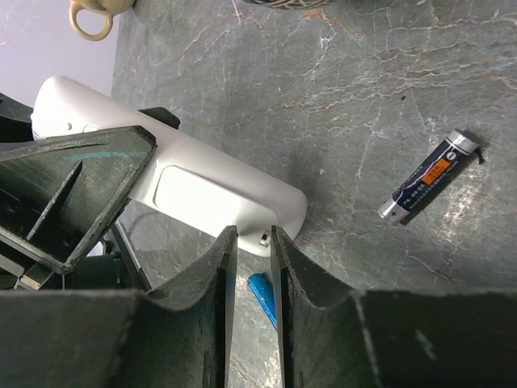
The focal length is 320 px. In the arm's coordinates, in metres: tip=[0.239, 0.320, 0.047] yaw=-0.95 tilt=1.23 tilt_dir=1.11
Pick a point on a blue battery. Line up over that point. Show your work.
Blue battery: pixel (261, 287)
Spot straight below the gripper: (255, 233)
Gap right in the image ≈ -0.036 m
Gap up in the image ≈ -0.033 m
Image right, in the arm's axes = (cos(yaw), sin(yaw)) = (cos(-0.95), sin(-0.95)) = (0.582, -0.813)
Image up, in the arm's axes = (-sin(yaw), cos(yaw)) = (0.813, 0.582)
Move = gap right · image right + gap up · image up = -0.036 · (0.582, -0.813) + (-0.033) · (0.813, 0.582) = (-0.048, 0.010) m
New position = tip + move = (0.239, 0.320) + (-0.048, 0.010) = (0.191, 0.330) m
Length of the move = √((-0.048)² + 0.010²) = 0.049 m
Already lined up (within 0.02 m)? 0.049 ≥ 0.02, so no
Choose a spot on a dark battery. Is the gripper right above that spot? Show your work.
Dark battery: pixel (456, 147)
Spot straight below the gripper: (255, 233)
Gap right in the image ≈ 0.079 m
Gap up in the image ≈ 0.030 m
Image right, in the arm's axes = (cos(yaw), sin(yaw)) = (cos(-0.95), sin(-0.95)) = (0.582, -0.813)
Image up, in the arm's axes = (-sin(yaw), cos(yaw)) = (0.813, 0.582)
Move = gap right · image right + gap up · image up = 0.079 · (0.582, -0.813) + 0.030 · (0.813, 0.582) = (0.070, -0.047) m
New position = tip + move = (0.239, 0.320) + (0.070, -0.047) = (0.309, 0.273) m
Length of the move = √(0.070² + (-0.047)²) = 0.084 m
Lined up (within 0.02 m)? 0.084 ≥ 0.02, so no
